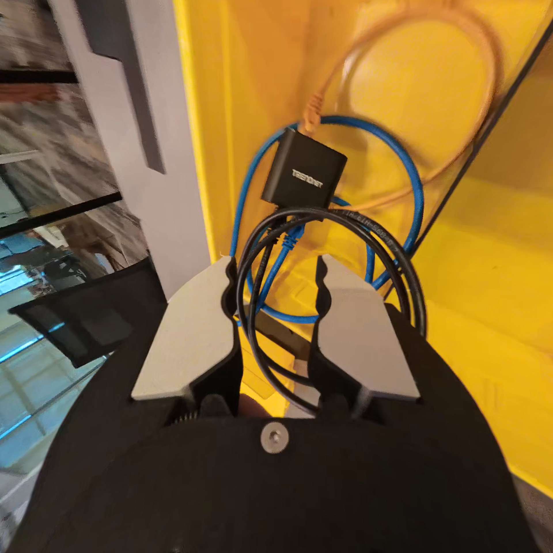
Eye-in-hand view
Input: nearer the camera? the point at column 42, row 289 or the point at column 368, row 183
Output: The point at column 42, row 289 and the point at column 368, row 183 differ in depth, and the closer of them is the point at column 368, row 183.
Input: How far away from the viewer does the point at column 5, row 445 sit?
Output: The point at column 5, row 445 appears at a camera distance of 3600 mm.
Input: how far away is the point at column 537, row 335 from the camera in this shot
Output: Looking through the camera, the point at column 537, row 335 is about 182 mm away.
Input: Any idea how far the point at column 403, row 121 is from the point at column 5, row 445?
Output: The Euclidean distance from the point at column 403, row 121 to the point at column 5, row 445 measures 6134 mm.
